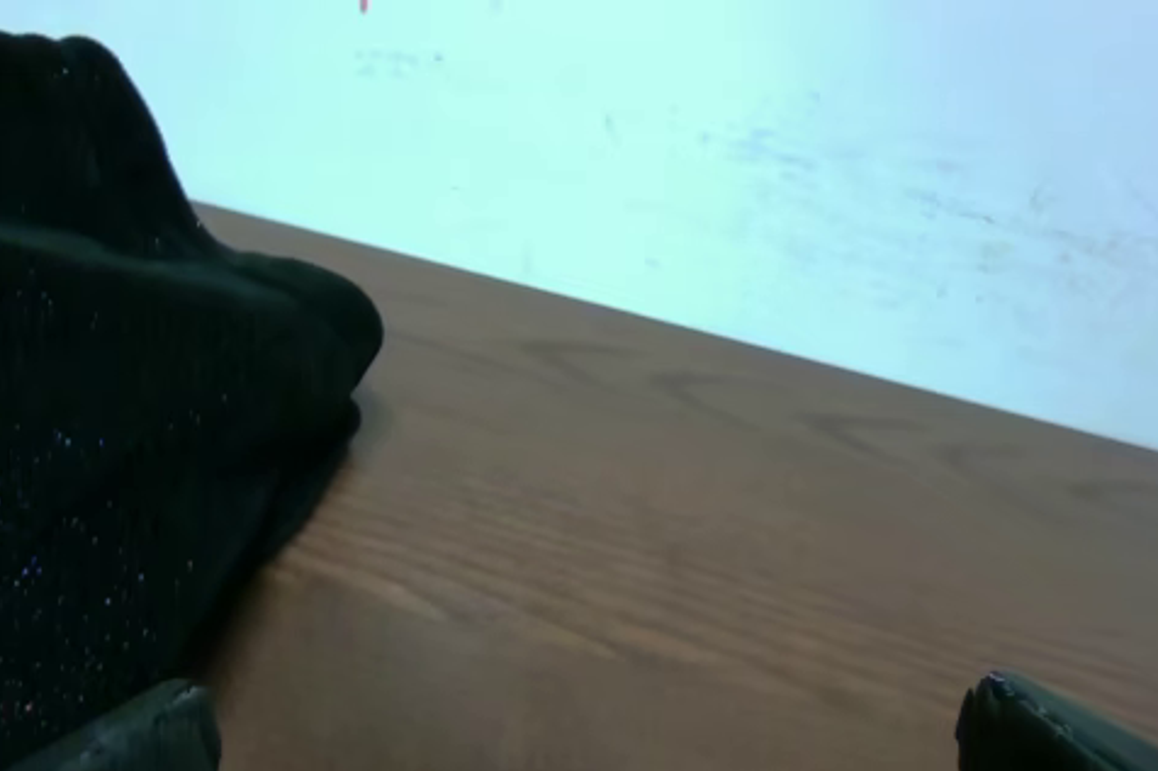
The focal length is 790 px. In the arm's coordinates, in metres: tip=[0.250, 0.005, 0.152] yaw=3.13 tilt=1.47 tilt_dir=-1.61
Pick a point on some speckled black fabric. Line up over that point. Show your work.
Speckled black fabric: at (86, 373)
Spot straight below the gripper: below the picture
Error right in the picture ≈ -0.131 m
Error up in the picture ≈ 0.132 m
Picture right, in the arm's axes = (cos(yaw), sin(yaw)) = (cos(3.13), sin(3.13)) = (-1.000, 0.012)
Picture up, in the arm's axes = (-sin(yaw), cos(yaw)) = (-0.012, -1.000)
Move = error right × picture right + error up × picture up = -0.131 × (-1.000, 0.012) + 0.132 × (-0.012, -1.000) = (0.129, -0.134) m
Goal = tip + move = (0.250, 0.005) + (0.129, -0.134) = (0.379, -0.129) m
Distance to move = √(0.129² + (-0.134)²) = 0.186 m
Lined up to begin with (within 0.02 m)? 0.186 ≥ 0.02, so no
